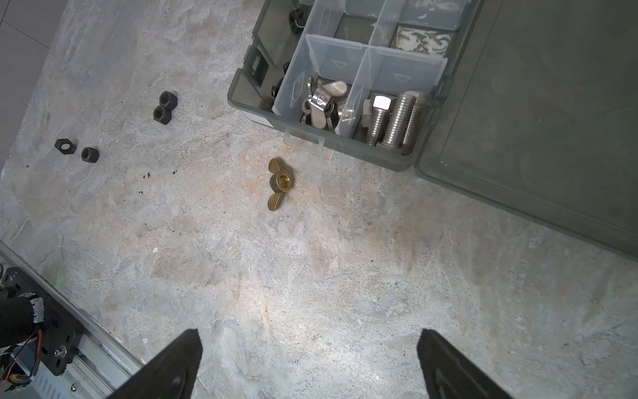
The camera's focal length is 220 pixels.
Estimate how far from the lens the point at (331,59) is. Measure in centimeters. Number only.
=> 22.7
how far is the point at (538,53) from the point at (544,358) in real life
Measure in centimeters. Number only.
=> 25.1
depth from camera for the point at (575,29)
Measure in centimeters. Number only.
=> 20.0
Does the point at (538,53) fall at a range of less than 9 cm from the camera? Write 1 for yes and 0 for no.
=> 0
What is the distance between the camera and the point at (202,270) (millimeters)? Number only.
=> 287
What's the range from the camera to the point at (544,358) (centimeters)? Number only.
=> 18.4
